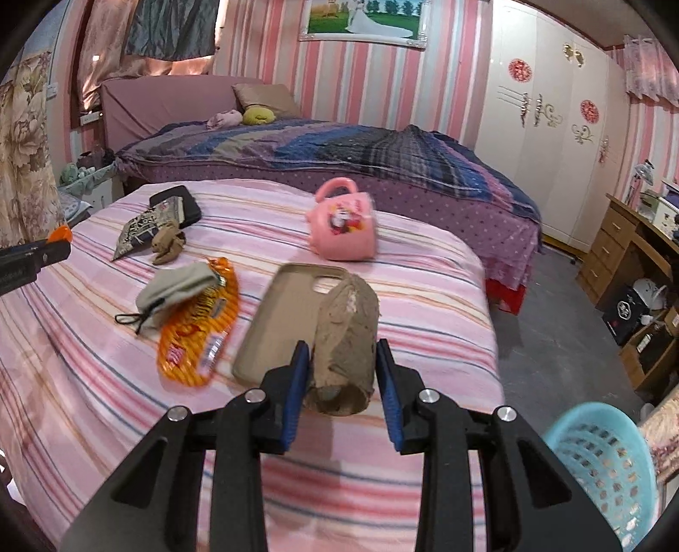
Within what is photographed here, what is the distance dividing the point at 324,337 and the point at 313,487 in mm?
93

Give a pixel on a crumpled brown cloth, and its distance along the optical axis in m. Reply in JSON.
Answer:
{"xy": [168, 245], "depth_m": 0.259}

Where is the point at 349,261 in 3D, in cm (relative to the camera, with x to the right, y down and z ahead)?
(1.1, -1.6, 30.2)

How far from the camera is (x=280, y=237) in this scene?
330mm

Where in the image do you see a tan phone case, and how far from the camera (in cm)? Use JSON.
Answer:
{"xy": [284, 313], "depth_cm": 22.3}

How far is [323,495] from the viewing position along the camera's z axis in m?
0.11

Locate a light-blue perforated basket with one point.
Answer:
[604,467]

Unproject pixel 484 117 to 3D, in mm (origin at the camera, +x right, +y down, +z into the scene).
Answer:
(1106, -1218, 1522)

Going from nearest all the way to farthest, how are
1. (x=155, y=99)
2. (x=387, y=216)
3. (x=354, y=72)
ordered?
(x=387, y=216), (x=155, y=99), (x=354, y=72)

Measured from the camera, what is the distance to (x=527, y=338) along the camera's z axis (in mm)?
892

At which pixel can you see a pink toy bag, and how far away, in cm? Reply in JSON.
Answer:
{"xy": [344, 228], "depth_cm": 26.5}

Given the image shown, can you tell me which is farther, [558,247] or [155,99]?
[558,247]

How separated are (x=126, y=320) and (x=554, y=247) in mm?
2740

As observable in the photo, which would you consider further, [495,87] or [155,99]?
[495,87]

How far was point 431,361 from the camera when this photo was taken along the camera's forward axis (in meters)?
0.19

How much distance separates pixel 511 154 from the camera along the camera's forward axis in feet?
5.25

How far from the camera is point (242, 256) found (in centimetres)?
29.0

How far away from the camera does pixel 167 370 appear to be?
0.499 feet

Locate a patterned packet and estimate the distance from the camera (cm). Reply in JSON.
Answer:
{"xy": [140, 230], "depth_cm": 27.4}

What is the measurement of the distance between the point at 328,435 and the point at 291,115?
108.06 inches

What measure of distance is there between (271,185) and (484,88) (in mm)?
2214

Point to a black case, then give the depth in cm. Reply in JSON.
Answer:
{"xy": [182, 205], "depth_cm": 32.8}

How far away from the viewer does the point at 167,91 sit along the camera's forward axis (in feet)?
4.03
